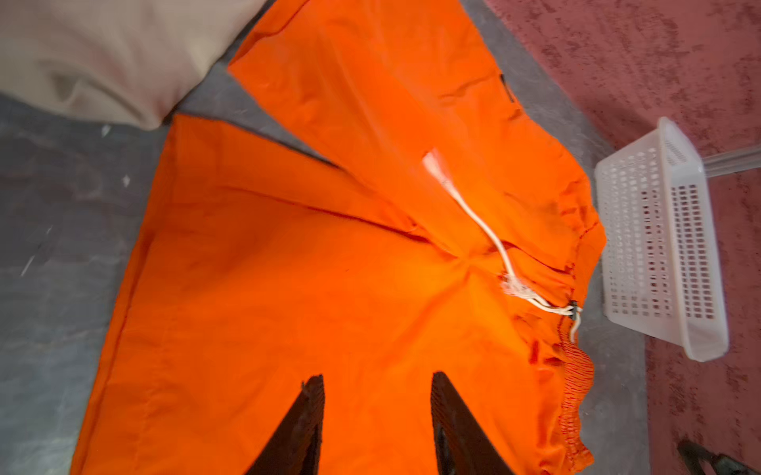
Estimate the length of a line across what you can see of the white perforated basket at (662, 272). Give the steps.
Real size ≈ 29.9 cm
Opposite edges: (643, 136), (668, 340)
Size in the image = √((668 − 643)² + (340 − 136)²) = 206 px
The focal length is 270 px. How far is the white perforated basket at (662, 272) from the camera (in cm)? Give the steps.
Distance = focal length × real size ÷ size in the image = 270 × 29.9 ÷ 206 = 39.2 cm
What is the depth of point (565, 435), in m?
0.343
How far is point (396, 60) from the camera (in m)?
0.281
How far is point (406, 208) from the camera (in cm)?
25.8
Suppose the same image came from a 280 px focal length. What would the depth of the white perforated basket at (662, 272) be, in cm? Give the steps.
Distance = focal length × real size ÷ size in the image = 280 × 29.9 ÷ 206 = 40.6 cm
